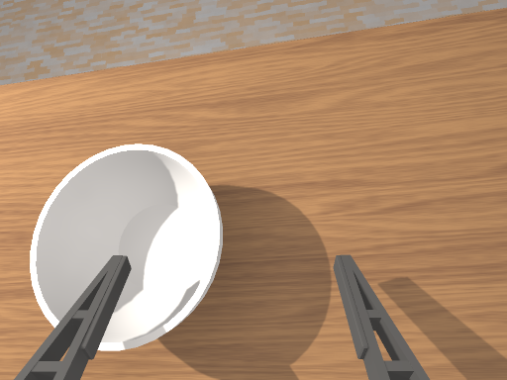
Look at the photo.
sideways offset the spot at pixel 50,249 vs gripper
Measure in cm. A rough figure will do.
9 centimetres left
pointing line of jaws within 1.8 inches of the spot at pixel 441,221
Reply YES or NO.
NO
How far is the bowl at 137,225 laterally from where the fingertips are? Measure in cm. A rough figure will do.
6 centimetres left
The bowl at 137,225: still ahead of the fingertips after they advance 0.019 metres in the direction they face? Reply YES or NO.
YES
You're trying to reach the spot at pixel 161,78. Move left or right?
left
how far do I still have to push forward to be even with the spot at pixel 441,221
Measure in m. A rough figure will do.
0.02 metres
